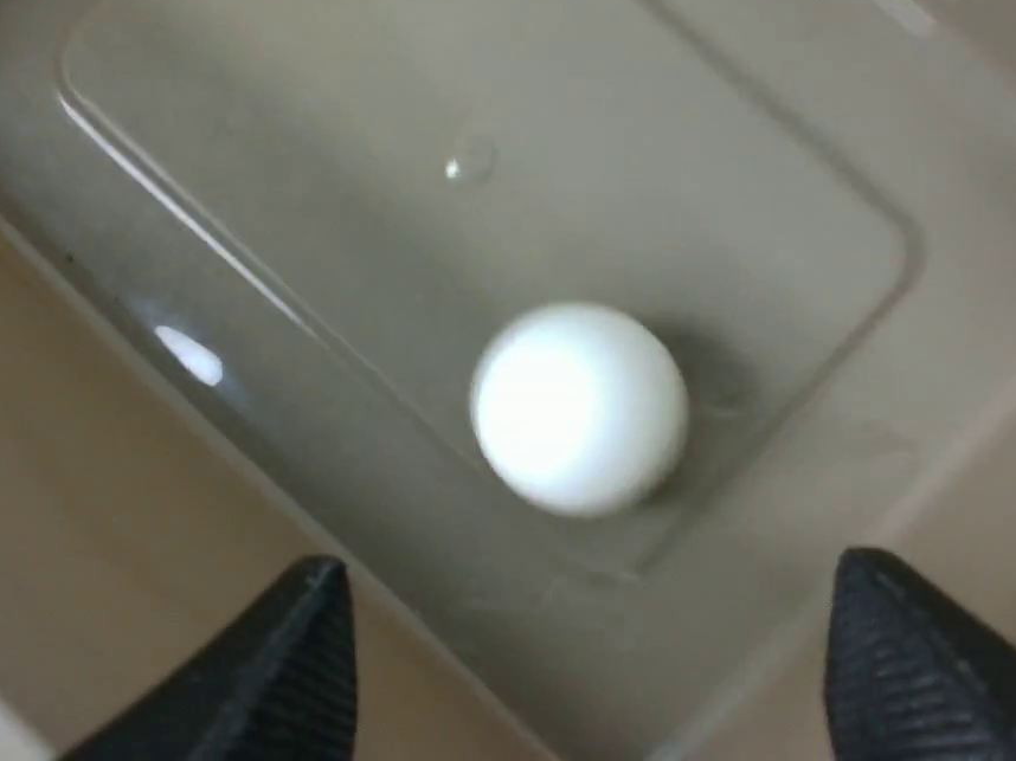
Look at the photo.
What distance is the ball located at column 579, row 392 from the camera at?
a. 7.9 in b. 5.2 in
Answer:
a
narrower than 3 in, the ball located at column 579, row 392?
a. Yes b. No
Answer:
a
